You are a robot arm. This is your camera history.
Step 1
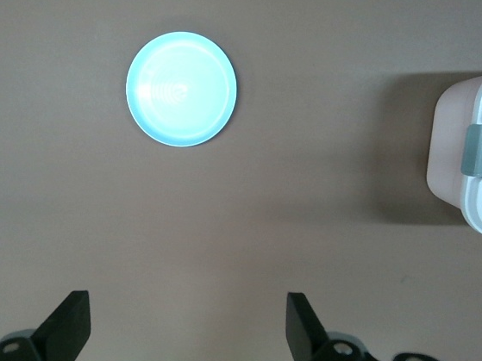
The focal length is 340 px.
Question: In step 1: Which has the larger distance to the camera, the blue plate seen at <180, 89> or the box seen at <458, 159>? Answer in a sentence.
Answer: As for the blue plate seen at <180, 89> and the box seen at <458, 159>, the farther away is the blue plate.

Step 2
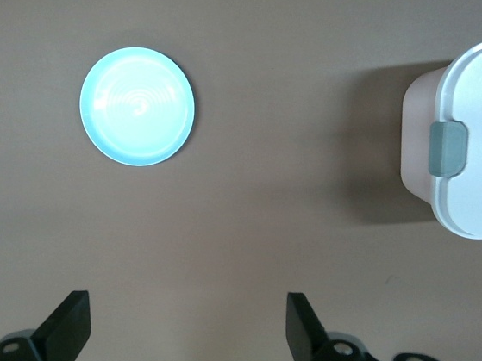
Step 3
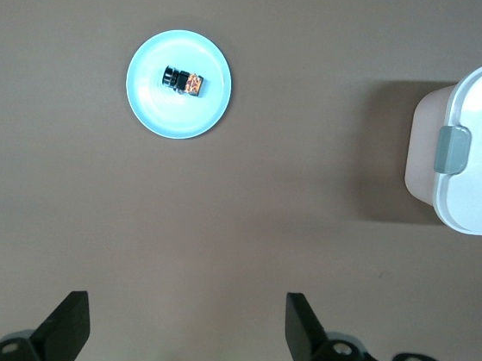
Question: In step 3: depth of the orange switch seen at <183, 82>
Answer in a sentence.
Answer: Along the camera's viewing axis, the orange switch seen at <183, 82> is 57.1cm out.

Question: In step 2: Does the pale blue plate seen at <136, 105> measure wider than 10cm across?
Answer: Yes

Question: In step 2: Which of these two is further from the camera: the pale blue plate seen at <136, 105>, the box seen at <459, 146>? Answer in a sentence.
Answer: Between the box seen at <459, 146> and the pale blue plate seen at <136, 105>, the one that lies farther from the camera is the pale blue plate.

